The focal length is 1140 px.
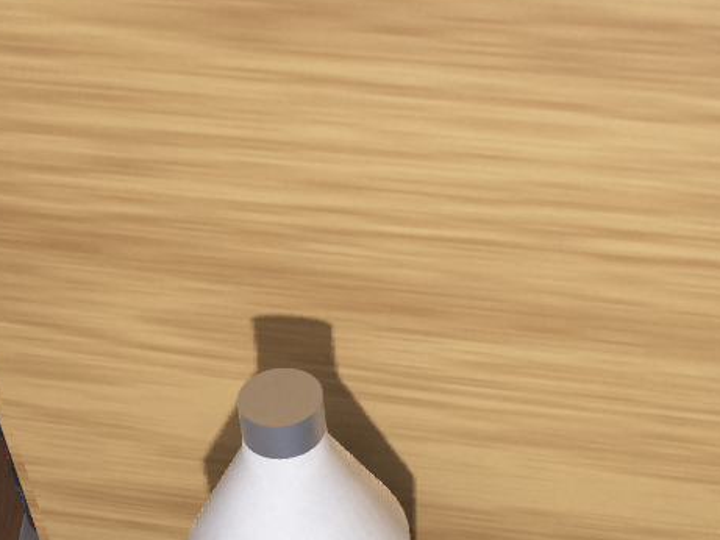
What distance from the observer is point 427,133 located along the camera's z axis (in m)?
0.388

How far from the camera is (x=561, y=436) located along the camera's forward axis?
1.508ft

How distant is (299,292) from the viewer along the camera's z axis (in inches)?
17.50

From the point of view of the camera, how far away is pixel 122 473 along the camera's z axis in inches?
21.06

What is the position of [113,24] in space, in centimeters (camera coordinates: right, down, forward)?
(-8.2, -8.2, 39.1)

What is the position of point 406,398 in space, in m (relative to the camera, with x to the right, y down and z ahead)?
(0.019, 0.053, 0.466)

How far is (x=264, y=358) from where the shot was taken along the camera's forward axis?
1.542 ft

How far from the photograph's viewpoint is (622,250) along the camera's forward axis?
0.399 metres

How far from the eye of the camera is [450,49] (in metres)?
0.368

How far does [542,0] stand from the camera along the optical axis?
351 mm

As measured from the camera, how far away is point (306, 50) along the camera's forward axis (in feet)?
1.247

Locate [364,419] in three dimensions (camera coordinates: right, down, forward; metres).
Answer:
(0.002, 0.062, 0.479)
